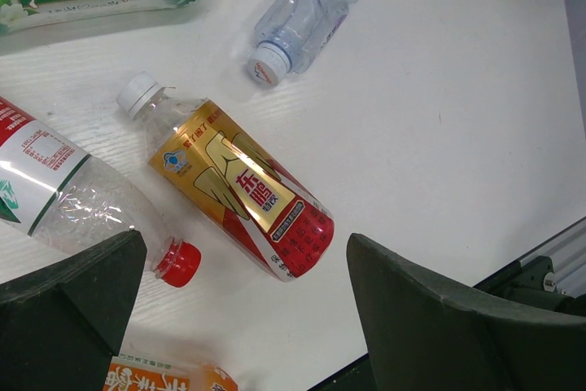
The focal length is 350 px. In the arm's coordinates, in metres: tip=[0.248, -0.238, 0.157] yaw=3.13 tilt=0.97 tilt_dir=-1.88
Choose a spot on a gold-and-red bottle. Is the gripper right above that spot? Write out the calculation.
Gold-and-red bottle: at (242, 192)
Going straight down, the gripper lands at: (177, 222)
Gap right in the picture ≈ 0.032 m
Gap up in the picture ≈ 0.022 m
Picture right, in the arm's axes = (cos(yaw), sin(yaw)) = (cos(3.13), sin(3.13)) = (-1.000, 0.012)
Picture up, in the arm's axes = (-sin(yaw), cos(yaw)) = (-0.012, -1.000)
Move = gap right × picture right + gap up × picture up = 0.032 × (-1.000, 0.012) + 0.022 × (-0.012, -1.000) = (-0.032, -0.022) m
Target = tip + move = (0.248, -0.238) + (-0.032, -0.022) = (0.216, -0.260) m
Length of the move = √((-0.032)² + (-0.022)²) = 0.039 m
Lined up (within 0.02 m)? 0.039 ≥ 0.02, so no
